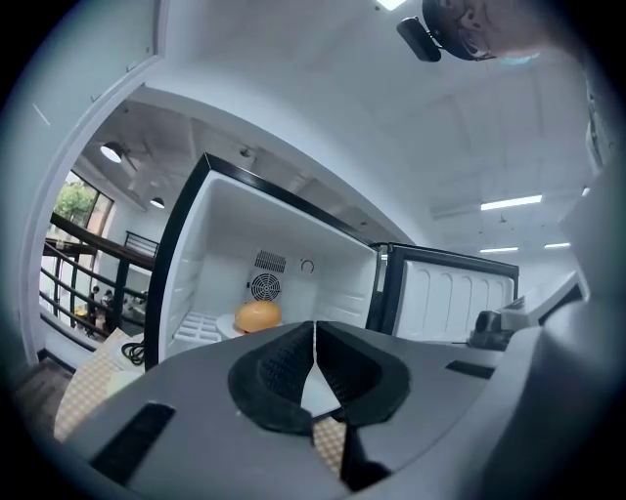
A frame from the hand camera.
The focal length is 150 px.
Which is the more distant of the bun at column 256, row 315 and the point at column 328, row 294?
In this photo, of the bun at column 256, row 315 and the point at column 328, row 294, the more distant one is the point at column 328, row 294.

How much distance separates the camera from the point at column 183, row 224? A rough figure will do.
From the lens, the point at column 183, row 224 is about 15 cm away.

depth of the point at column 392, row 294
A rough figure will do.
Seen from the camera, the point at column 392, row 294 lies at a depth of 29 cm.

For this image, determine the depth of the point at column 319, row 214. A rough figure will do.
The point at column 319, row 214 lies at roughly 26 cm from the camera.

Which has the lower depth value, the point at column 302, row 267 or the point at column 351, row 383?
In the comparison between the point at column 302, row 267 and the point at column 351, row 383, the closer to the camera is the point at column 351, row 383.

